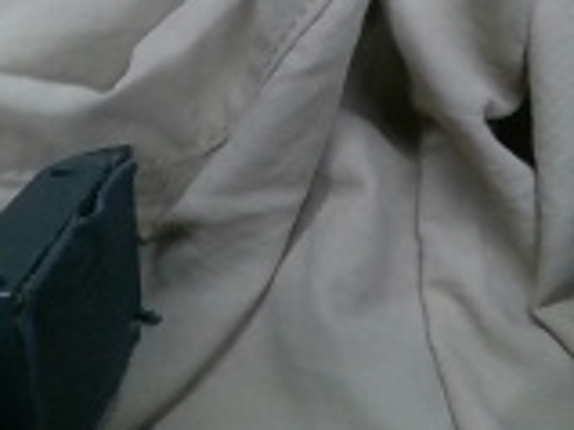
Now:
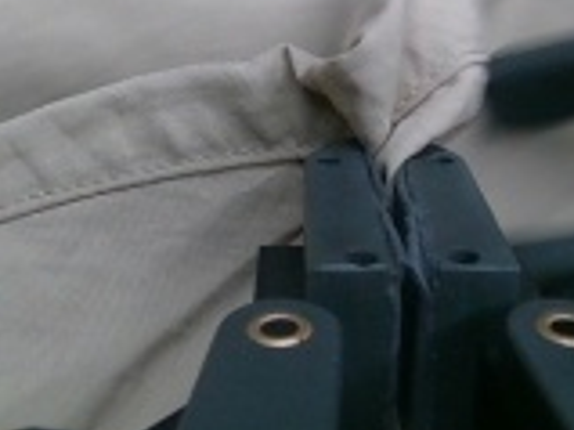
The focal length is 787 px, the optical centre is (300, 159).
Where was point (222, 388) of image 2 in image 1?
on the gripper
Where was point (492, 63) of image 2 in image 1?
moved
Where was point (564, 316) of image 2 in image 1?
on the gripper
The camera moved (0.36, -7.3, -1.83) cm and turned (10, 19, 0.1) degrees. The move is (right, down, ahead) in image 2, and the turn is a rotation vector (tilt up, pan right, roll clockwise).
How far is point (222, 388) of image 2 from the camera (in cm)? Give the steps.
Same point in image 1: it moves with the camera, so can't triangulate
Depth by eye ≈ 6.4 cm
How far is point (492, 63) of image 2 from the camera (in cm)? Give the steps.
Same point in image 1: it moved, so can't triangulate
Depth by eye ≈ 20.6 cm
